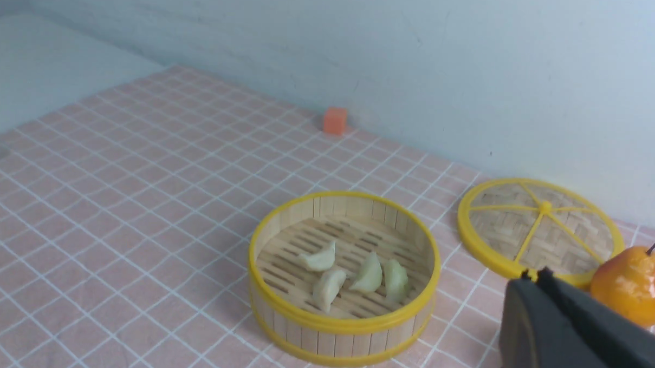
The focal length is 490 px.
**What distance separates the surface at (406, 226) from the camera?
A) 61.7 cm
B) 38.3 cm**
A) 61.7 cm

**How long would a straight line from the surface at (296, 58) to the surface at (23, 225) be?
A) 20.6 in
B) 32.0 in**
A) 20.6 in

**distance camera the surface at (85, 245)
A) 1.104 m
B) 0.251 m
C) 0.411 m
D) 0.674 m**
D) 0.674 m

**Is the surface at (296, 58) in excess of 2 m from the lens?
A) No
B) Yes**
A) No

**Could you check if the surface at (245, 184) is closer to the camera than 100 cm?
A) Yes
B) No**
A) Yes

